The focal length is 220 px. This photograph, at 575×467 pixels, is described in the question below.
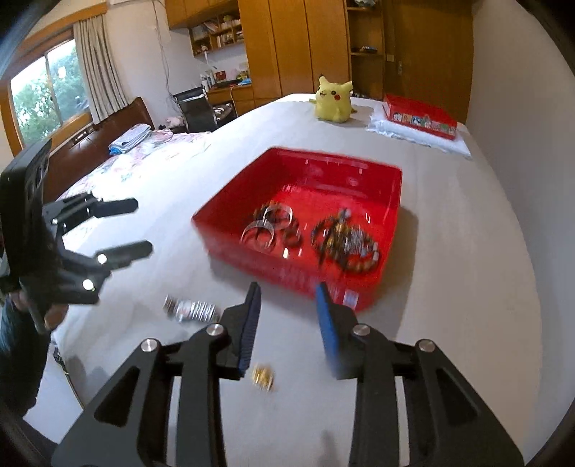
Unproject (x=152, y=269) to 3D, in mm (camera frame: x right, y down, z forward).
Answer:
(-223, 54, 311)

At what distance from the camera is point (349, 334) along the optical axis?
7.9 cm

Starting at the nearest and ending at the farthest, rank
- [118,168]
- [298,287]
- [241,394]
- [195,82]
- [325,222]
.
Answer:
1. [241,394]
2. [298,287]
3. [325,222]
4. [118,168]
5. [195,82]

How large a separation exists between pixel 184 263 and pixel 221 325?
0.888 ft

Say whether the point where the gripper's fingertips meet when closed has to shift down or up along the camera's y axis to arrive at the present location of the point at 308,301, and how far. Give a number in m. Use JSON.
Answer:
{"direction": "down", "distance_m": 0.041}

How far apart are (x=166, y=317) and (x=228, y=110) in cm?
263.4

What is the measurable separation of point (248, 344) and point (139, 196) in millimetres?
577

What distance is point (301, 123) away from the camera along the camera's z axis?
0.678 m

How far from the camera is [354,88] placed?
181.3 centimetres

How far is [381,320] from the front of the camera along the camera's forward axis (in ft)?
0.738

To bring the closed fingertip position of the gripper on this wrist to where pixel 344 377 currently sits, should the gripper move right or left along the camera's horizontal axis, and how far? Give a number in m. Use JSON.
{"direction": "right", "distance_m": 0.019}

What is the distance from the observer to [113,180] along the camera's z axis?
1.417 m

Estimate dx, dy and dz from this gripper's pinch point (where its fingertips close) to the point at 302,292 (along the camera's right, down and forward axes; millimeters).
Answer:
(15, 31, 126)

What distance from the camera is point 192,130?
2225 mm

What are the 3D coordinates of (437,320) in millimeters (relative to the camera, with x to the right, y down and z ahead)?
(181, 102, 210)

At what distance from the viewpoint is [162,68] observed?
1.953 metres

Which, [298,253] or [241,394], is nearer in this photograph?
[241,394]

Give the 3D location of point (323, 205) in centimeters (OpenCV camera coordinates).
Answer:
(6.0, -5.2, 37.2)

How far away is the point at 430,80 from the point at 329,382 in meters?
2.802

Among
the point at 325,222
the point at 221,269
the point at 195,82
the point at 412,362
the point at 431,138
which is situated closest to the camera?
the point at 412,362

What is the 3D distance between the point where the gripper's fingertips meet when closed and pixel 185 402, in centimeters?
9.2

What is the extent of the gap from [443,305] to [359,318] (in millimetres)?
117

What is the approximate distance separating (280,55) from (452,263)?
7.763 feet

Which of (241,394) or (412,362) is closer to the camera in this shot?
(412,362)

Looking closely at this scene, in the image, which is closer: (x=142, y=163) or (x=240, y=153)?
(x=240, y=153)

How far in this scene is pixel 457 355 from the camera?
0.173 m

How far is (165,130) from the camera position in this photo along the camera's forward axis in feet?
6.781
